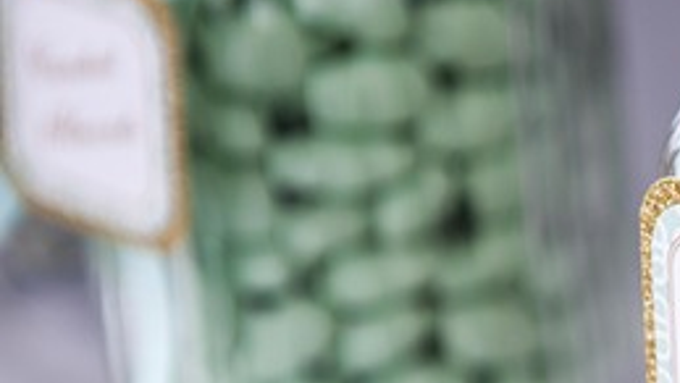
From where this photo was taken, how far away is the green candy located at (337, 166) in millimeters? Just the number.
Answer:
687
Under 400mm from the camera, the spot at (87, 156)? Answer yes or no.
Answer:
No
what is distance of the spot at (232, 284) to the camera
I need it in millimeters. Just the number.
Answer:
707
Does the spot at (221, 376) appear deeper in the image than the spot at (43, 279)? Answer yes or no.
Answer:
No
